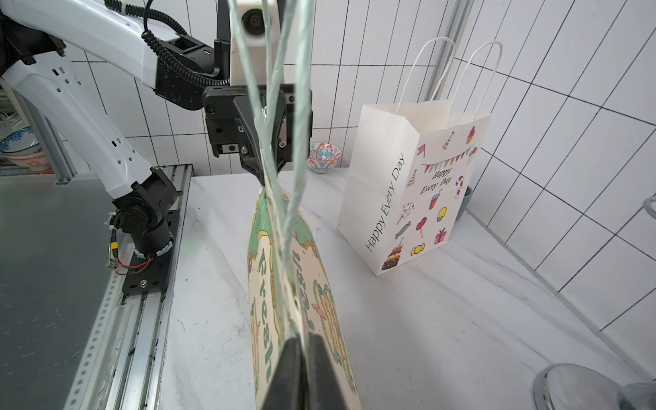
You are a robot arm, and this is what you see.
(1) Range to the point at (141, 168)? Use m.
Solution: It's about 0.410 m away.
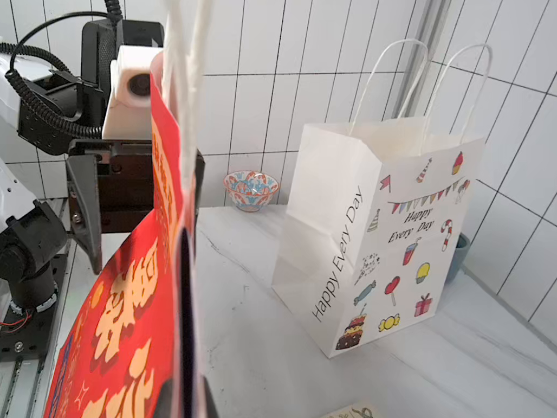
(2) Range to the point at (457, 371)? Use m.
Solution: It's about 0.571 m away.
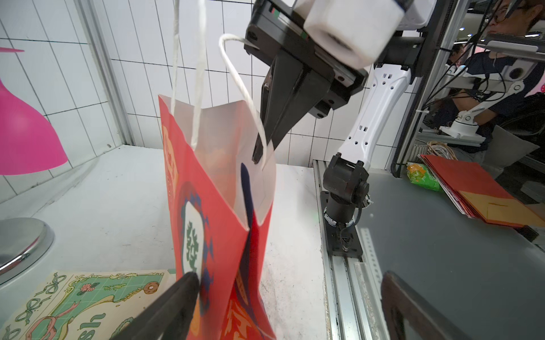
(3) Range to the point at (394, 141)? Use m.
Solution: It's about 0.651 m away.
